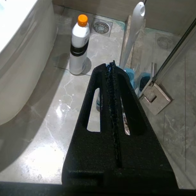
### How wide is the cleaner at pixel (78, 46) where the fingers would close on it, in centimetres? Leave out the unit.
6.1

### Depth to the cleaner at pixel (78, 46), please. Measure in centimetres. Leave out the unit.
70.2

